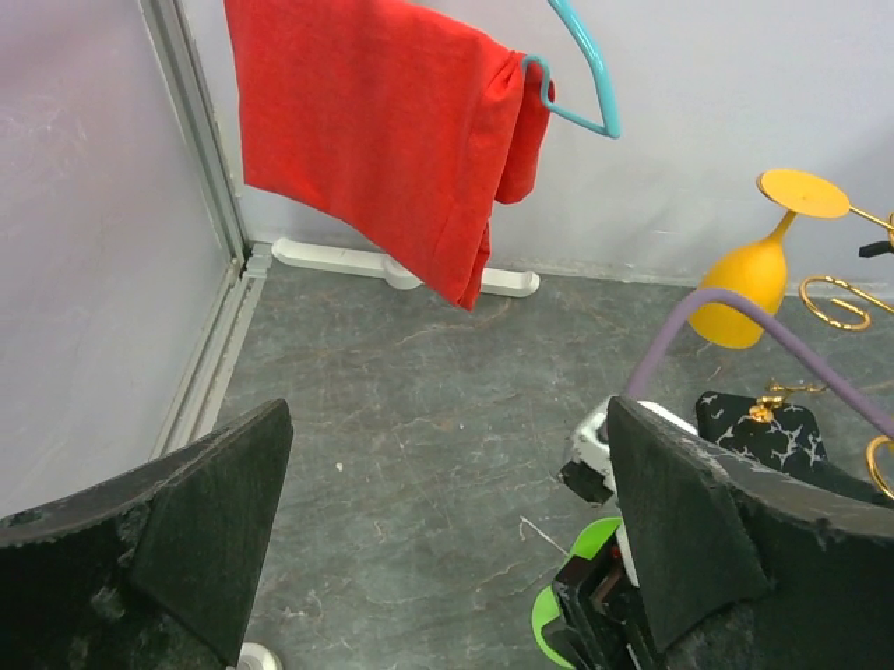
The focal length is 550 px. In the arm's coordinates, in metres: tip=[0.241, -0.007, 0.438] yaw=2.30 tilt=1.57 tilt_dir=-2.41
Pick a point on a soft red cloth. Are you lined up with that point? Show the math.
Soft red cloth: at (377, 127)
Spot straight below the gripper: (418, 662)
Gap right in the image ≈ -0.054 m
Gap up in the image ≈ 0.347 m
Image right, in the arm's axes = (cos(yaw), sin(yaw)) = (cos(2.30), sin(2.30)) = (-0.666, 0.746)
Image up, in the arm's axes = (-sin(yaw), cos(yaw)) = (-0.746, -0.666)
Move = gap right × image right + gap up × image up = -0.054 × (-0.666, 0.746) + 0.347 × (-0.746, -0.666) = (-0.223, -0.271) m
Goal = tip + move = (0.241, -0.007) + (-0.223, -0.271) = (0.018, -0.278) m
Distance to move = √((-0.223)² + (-0.271)²) = 0.351 m
Lined up (within 0.02 m)? 0.351 ≥ 0.02, so no
